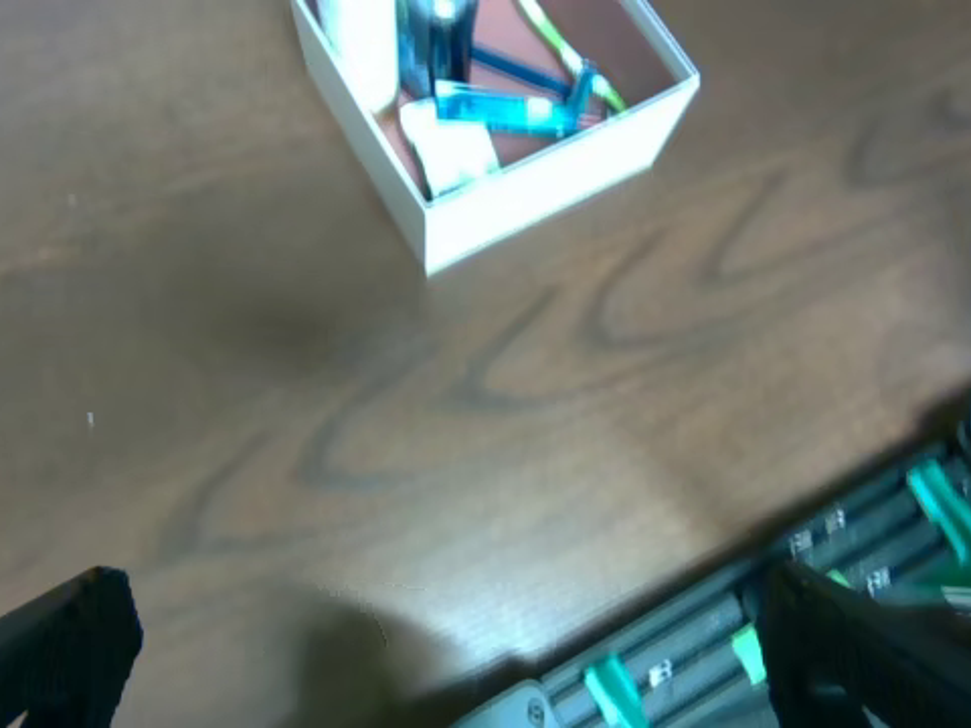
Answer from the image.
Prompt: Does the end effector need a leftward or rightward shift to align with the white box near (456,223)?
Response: Right.

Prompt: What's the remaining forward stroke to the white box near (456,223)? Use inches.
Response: ~13 inches.

